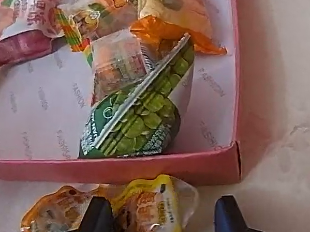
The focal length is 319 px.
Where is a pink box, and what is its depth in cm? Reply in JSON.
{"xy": [71, 172], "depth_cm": 13.1}
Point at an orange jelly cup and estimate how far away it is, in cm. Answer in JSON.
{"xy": [53, 221], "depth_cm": 12.5}
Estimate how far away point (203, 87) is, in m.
0.164
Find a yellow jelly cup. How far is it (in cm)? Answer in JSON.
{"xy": [146, 221], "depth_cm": 11.0}
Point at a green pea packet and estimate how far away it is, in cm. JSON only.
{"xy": [138, 112], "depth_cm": 11.1}
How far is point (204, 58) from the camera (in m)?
0.175
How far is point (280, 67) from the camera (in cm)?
16.3
